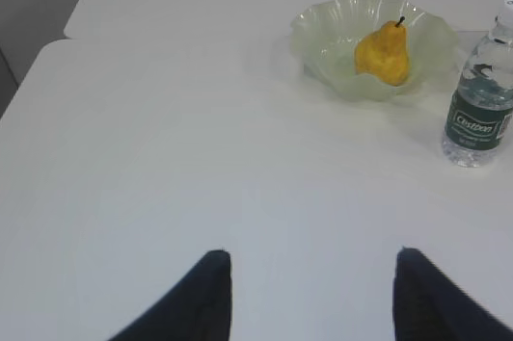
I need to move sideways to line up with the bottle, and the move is 17.3 cm right.
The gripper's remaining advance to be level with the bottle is 34.0 cm.
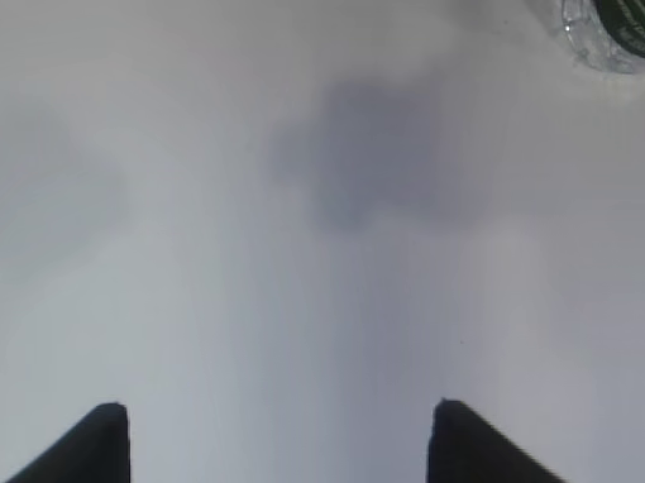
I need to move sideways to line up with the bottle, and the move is 14.0 cm right.
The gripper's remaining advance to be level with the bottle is 17.1 cm.
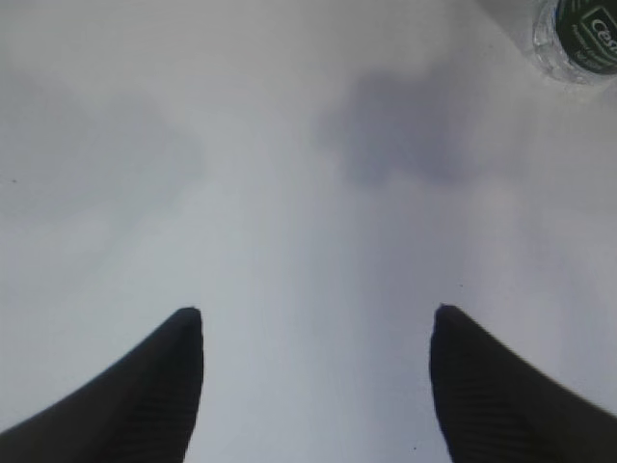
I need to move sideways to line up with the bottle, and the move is 13.5 cm right.
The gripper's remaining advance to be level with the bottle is 16.7 cm.
